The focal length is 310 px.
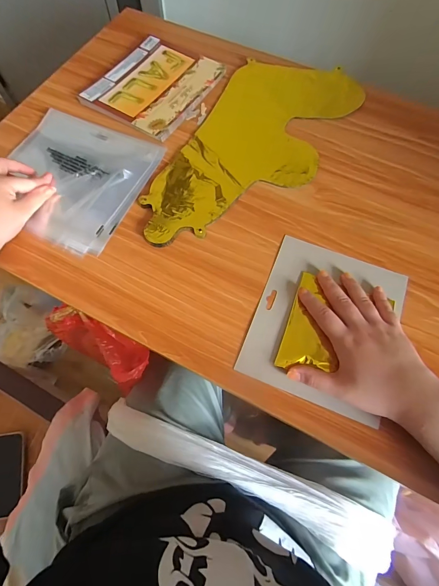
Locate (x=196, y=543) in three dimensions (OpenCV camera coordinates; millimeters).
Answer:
(-23, 249, 304)

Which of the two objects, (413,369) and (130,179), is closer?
(413,369)

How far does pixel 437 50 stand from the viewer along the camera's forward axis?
30.78 inches

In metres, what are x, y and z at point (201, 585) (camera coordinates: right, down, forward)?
(-0.016, 0.251, 0.263)

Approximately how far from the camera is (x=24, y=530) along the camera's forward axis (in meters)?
0.51

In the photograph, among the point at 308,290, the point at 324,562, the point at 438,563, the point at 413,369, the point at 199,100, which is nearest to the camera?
the point at 413,369

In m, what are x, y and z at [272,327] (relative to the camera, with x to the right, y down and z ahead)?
(0.063, 0.041, 0.364)

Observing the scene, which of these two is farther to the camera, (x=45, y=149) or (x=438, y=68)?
(x=438, y=68)

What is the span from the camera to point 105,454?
0.50m

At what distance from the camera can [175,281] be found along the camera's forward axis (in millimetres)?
390

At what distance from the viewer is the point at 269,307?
37.4cm

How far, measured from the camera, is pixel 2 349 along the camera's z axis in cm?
101.2

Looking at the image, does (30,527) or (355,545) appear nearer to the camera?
(355,545)

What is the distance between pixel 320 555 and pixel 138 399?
1.177 feet

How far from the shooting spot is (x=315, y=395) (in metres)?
0.33

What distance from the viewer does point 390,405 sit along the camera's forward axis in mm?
299

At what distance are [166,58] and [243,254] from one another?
15.46 inches

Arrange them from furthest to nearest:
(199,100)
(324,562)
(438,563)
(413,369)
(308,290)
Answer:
(438,563) → (199,100) → (324,562) → (308,290) → (413,369)

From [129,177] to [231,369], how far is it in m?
0.31

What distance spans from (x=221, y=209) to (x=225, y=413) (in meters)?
0.73

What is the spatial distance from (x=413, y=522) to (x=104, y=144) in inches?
45.94

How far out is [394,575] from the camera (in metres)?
0.81

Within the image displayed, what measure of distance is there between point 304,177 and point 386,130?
0.16m
